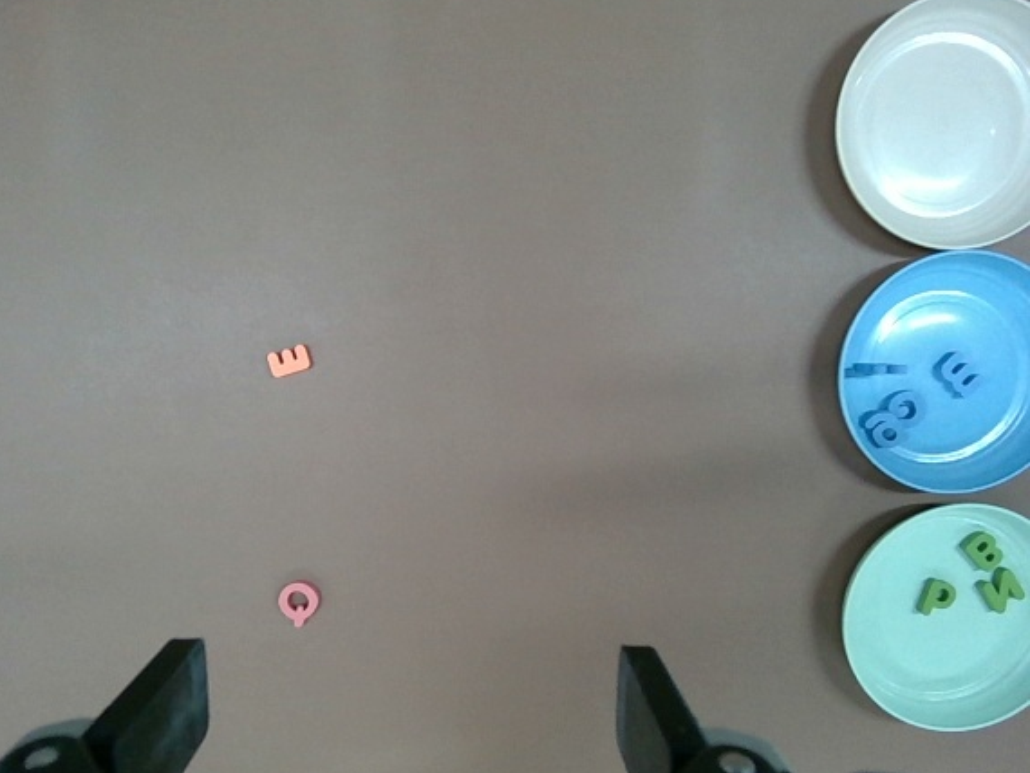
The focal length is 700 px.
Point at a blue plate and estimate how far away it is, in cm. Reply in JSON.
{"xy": [935, 353], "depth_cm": 58.1}
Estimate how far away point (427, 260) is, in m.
0.573
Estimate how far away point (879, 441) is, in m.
0.580
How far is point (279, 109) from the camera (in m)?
0.560
